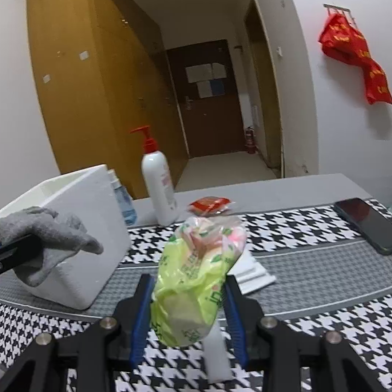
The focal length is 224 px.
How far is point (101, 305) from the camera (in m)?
0.290
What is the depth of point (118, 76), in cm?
137.8
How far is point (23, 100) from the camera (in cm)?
107.8
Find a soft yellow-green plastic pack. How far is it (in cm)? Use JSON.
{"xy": [195, 278], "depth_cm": 10.0}
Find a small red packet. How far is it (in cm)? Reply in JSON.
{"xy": [209, 205], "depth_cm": 43.8}
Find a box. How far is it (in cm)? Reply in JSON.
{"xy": [99, 211], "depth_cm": 32.4}
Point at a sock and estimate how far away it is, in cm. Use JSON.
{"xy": [49, 238], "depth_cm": 14.0}
